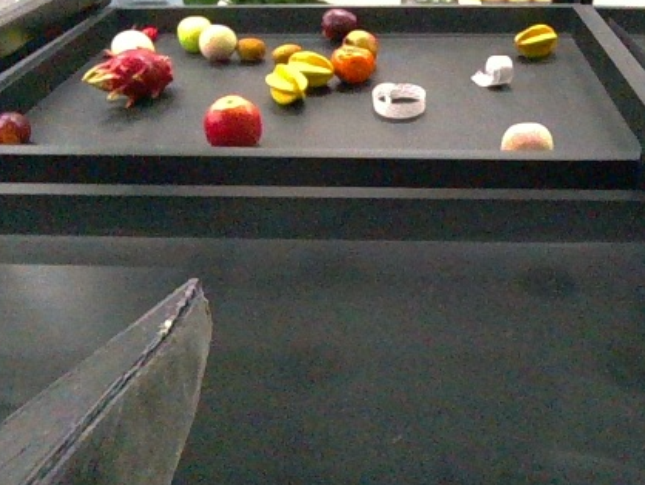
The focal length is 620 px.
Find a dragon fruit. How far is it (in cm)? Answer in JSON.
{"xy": [136, 74], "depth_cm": 118.1}
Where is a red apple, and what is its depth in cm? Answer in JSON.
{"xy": [232, 121], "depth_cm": 101.0}
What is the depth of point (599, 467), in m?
0.543
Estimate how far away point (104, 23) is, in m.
1.477
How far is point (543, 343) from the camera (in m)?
0.665
